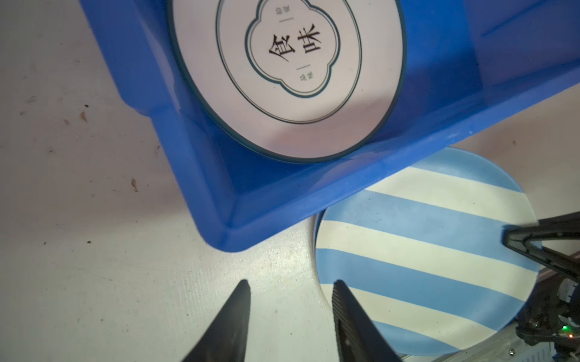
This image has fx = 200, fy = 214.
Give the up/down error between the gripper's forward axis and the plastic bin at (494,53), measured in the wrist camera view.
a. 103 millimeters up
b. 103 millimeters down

a

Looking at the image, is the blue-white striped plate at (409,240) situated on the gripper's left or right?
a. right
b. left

a

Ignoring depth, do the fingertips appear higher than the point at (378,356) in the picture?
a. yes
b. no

a

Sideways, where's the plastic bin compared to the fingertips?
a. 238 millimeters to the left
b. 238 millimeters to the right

b

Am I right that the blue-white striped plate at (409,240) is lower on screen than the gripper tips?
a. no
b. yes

a

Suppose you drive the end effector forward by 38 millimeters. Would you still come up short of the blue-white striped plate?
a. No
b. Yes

b

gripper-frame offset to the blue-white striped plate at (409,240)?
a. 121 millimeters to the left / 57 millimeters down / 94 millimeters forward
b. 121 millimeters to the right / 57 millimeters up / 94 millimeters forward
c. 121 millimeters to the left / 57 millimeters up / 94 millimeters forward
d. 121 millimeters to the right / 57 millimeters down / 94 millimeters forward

d

